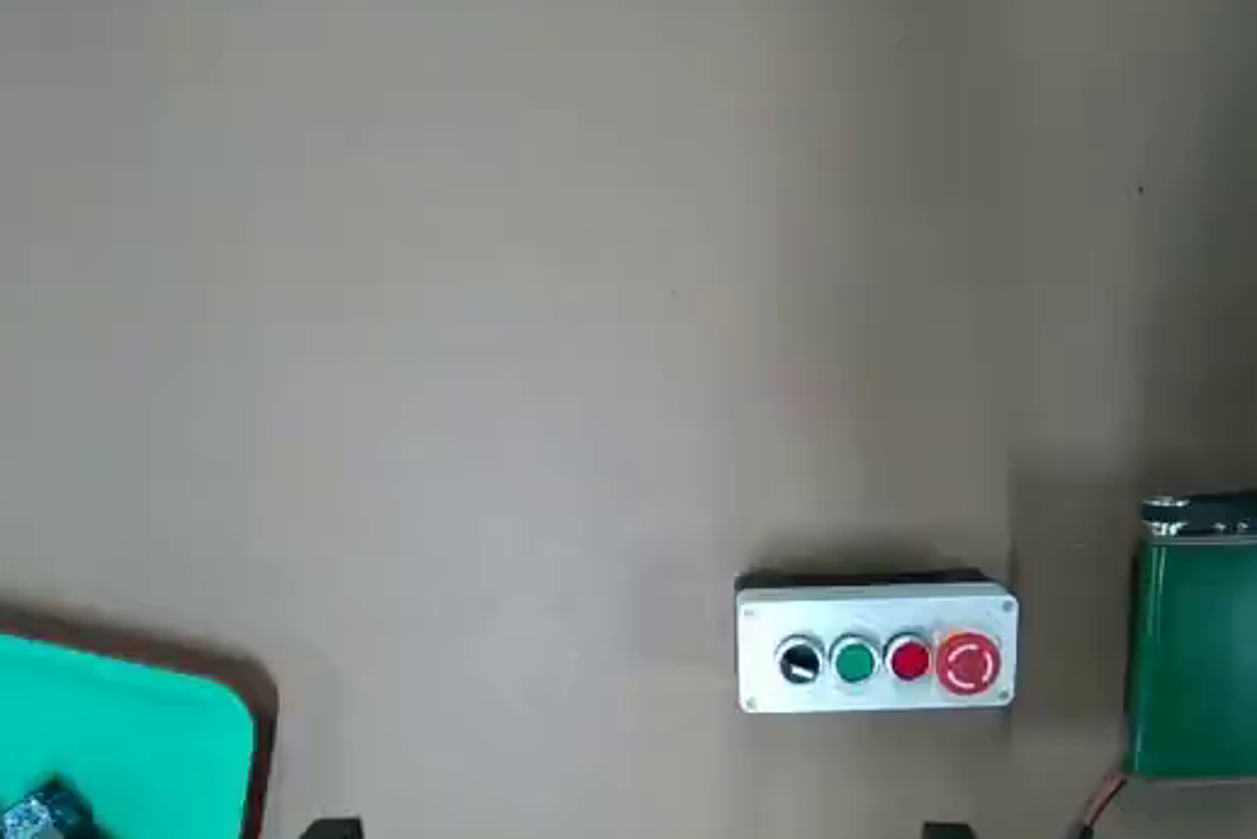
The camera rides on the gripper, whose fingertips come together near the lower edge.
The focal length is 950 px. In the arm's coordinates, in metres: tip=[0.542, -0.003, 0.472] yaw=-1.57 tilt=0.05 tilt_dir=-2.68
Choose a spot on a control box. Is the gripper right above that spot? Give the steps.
Control box: pixel (823, 645)
Where the gripper would land: (684, 488)
Error right in the picture: about 0.085 m
Error up in the picture: about -0.089 m
Picture right, in the arm's axes = (cos(yaw), sin(yaw)) = (cos(-1.57), sin(-1.57)) = (0.001, -1.000)
Picture up, in the arm's axes = (-sin(yaw), cos(yaw)) = (1.000, 0.001)
Move = error right * picture right + error up * picture up = 0.085 * (0.001, -1.000) + (-0.089) * (1.000, 0.001) = (-0.089, -0.085) m
New position = tip + move = (0.542, -0.003) + (-0.089, -0.085) = (0.453, -0.088) m
Length of the move = sqrt((-0.089)^2 + (-0.085)^2) = 0.123 m
Lined up (within 0.02 m)? 0.123 >= 0.02, so no
